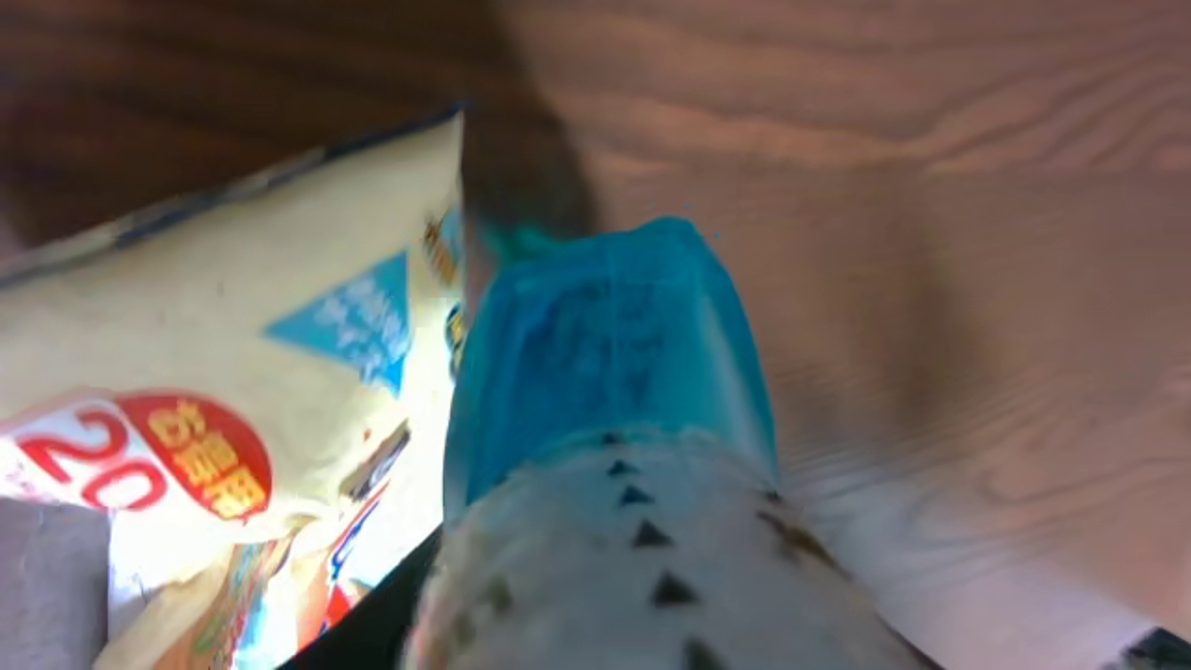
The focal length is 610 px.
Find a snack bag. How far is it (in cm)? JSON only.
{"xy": [229, 332], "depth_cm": 10.9}
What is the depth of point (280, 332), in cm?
11.5
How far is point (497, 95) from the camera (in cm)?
18.2
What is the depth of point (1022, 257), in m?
0.339
